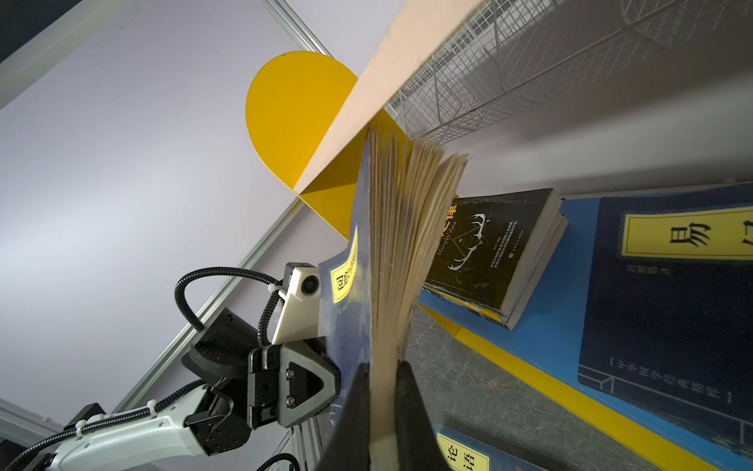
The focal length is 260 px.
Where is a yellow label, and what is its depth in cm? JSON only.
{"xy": [652, 239], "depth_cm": 18.7}
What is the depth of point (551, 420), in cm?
33.4
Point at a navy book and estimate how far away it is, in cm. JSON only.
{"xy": [668, 329], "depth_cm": 16.3}
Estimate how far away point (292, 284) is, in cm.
28.1
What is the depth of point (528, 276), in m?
0.290
